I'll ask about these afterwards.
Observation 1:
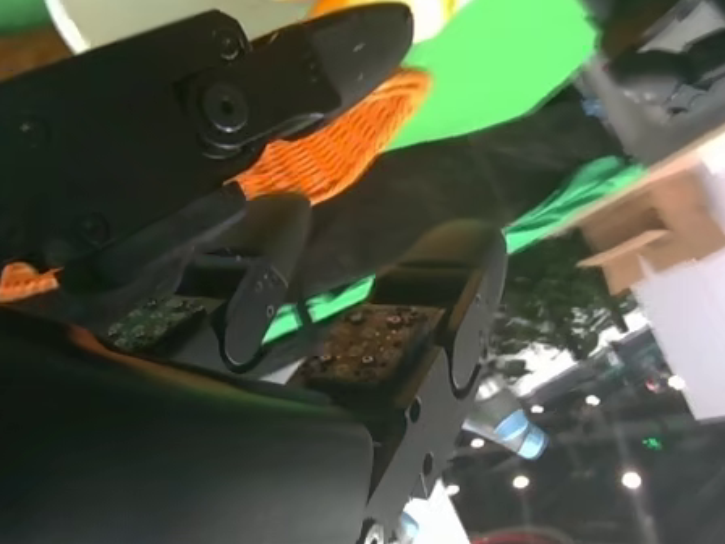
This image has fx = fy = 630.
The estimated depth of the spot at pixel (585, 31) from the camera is 0.66 meters.
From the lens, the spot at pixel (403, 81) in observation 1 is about 0.37 meters away.
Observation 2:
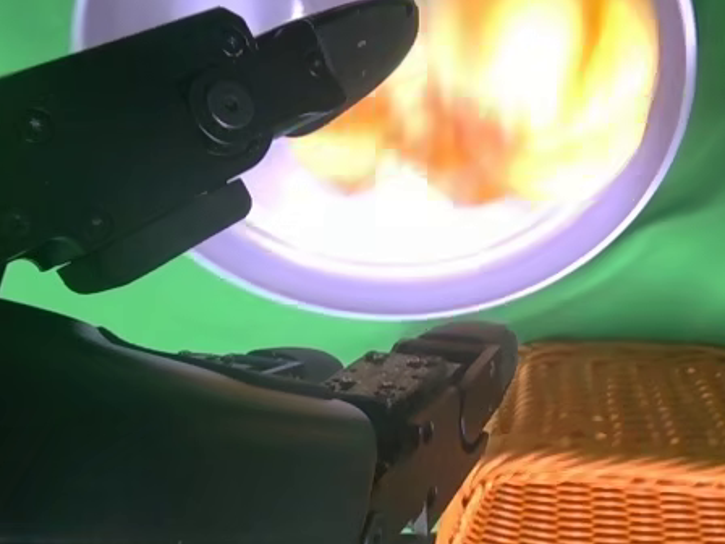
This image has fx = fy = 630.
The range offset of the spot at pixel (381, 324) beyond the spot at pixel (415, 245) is 0.04 meters.
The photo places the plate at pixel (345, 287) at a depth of 0.29 meters.
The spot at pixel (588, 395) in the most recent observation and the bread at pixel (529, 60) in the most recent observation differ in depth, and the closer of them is the bread at pixel (529, 60) in the most recent observation.
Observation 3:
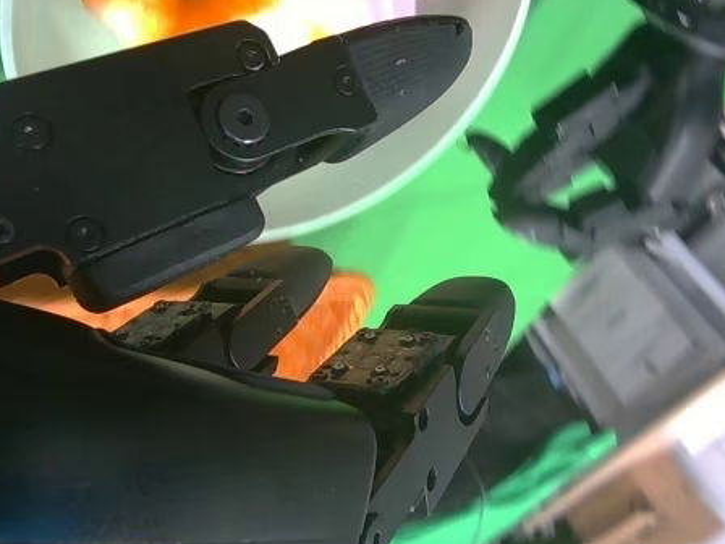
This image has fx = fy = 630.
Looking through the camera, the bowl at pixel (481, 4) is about 0.27 meters away.
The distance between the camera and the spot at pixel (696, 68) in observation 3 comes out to 0.28 meters.
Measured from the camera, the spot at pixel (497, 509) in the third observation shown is 1.16 meters away.
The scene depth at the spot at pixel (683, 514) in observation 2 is 0.39 meters.
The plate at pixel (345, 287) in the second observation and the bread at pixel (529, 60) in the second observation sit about 0.13 meters from each other.
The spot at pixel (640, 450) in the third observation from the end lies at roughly 5.01 meters from the camera.
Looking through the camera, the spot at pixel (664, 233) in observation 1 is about 2.14 meters away.
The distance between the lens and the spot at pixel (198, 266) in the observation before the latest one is 0.29 meters.
